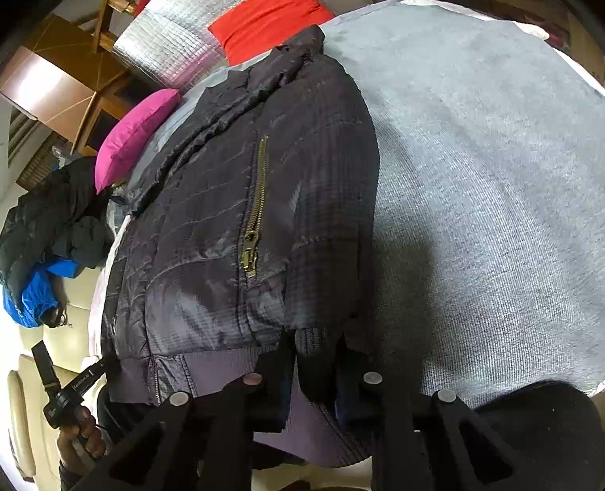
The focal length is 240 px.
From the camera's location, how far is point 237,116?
27.9cm

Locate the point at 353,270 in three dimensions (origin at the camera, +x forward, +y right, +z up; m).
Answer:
(0.103, 0.022, -0.011)

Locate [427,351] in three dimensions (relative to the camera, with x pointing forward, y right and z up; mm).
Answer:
(101, 62, -52)

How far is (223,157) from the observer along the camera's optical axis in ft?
0.771

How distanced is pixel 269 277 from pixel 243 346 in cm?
4.5

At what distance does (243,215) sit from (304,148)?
59 millimetres

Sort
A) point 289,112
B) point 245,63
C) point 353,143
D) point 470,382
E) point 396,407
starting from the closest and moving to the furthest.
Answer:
point 396,407
point 470,382
point 353,143
point 289,112
point 245,63

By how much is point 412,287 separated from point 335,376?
0.218 ft

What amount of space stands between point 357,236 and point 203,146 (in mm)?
283

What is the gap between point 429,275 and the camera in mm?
116

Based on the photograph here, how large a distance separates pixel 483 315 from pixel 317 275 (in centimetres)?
8.5

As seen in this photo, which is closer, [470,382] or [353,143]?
[470,382]

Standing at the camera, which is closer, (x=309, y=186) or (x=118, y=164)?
(x=309, y=186)

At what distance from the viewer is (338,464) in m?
0.080

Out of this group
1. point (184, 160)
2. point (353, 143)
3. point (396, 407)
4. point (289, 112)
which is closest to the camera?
point (396, 407)

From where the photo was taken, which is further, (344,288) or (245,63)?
(245,63)

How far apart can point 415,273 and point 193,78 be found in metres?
1.219

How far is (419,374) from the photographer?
0.098 meters

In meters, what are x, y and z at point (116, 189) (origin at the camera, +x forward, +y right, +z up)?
(0.693, -0.684, 0.222)

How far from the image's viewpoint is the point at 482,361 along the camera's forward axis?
83 mm

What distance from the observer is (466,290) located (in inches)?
4.00

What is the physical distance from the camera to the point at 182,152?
12.45 inches

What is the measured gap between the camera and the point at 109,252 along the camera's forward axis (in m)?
0.636
